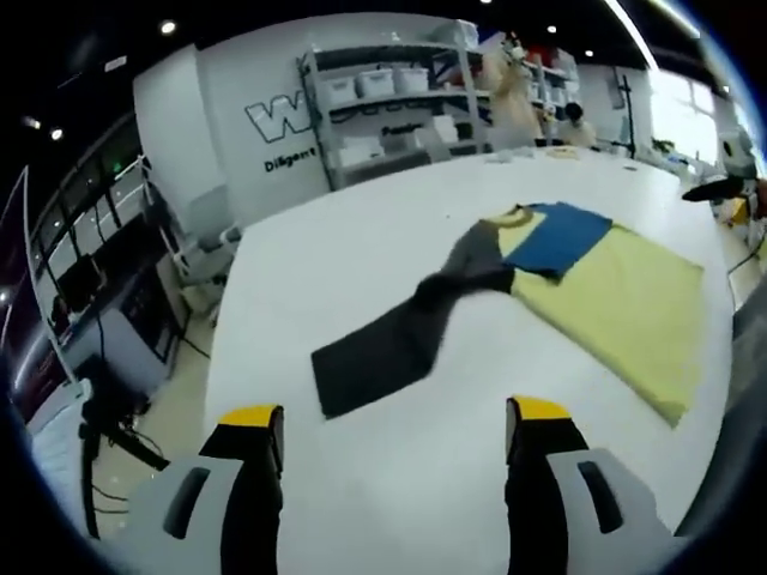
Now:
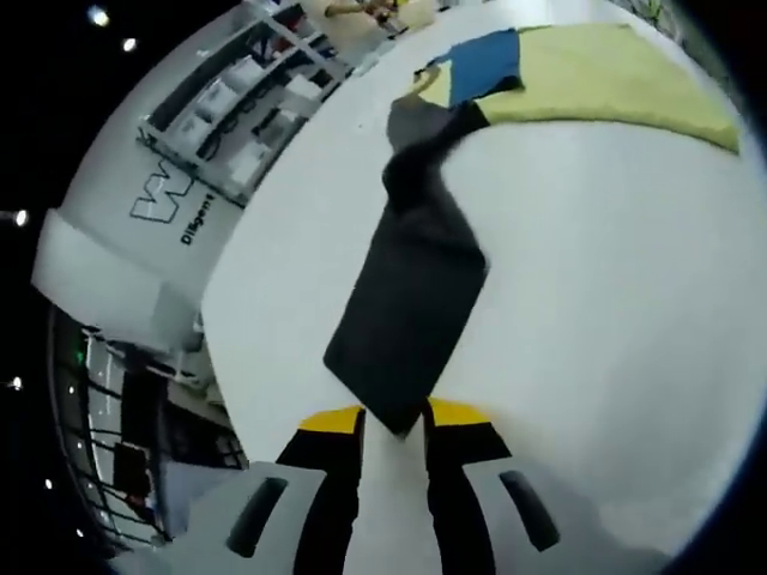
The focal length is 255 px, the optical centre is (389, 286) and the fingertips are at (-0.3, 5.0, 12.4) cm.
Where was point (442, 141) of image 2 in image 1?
[470, 284]
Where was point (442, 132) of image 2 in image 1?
[475, 278]
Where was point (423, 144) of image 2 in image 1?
[456, 278]
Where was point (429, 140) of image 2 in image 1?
[462, 278]
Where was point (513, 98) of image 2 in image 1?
[541, 286]
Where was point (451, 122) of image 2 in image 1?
[486, 275]
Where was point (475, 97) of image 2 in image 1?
[520, 267]
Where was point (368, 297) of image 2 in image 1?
[356, 342]
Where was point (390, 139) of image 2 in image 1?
[451, 253]
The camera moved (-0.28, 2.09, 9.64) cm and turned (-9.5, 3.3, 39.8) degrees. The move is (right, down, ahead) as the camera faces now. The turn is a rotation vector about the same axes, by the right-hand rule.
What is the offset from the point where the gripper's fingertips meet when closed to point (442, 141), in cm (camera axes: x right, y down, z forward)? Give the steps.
Match in image 1: (470, 284)
Lens distortion: too large to triangulate
Depth ≈ 18.8 cm
Right of the camera ≈ 4.5 cm
Down from the camera ≈ -12.3 cm
Offset = (right, down, depth) − fingertips = (4.5, -12.3, 18.8) − (-0.3, 5.0, 12.4) = (4.8, -17.3, 6.4) cm
Would closing now pinch that exact spot? no
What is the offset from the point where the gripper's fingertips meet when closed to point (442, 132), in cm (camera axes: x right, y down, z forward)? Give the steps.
Match in image 1: (475, 278)
Lens distortion: too large to triangulate
Depth ≈ 18.5 cm
Right of the camera ≈ 4.5 cm
Down from the camera ≈ -13.1 cm
Offset = (right, down, depth) − fingertips = (4.5, -13.1, 18.5) − (-0.3, 5.0, 12.4) = (4.8, -18.1, 6.1) cm
Would closing now pinch that exact spot? no
